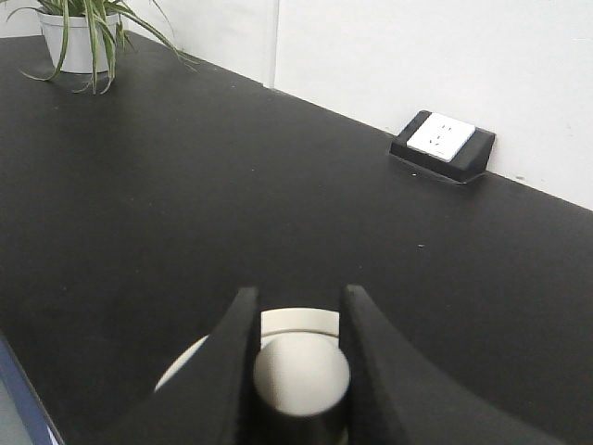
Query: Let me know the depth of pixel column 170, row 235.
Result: Roughly 567 millimetres
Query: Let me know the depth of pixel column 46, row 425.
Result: Roughly 343 millimetres
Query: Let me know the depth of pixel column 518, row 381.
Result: Roughly 417 millimetres
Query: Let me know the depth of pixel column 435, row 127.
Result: Roughly 821 millimetres
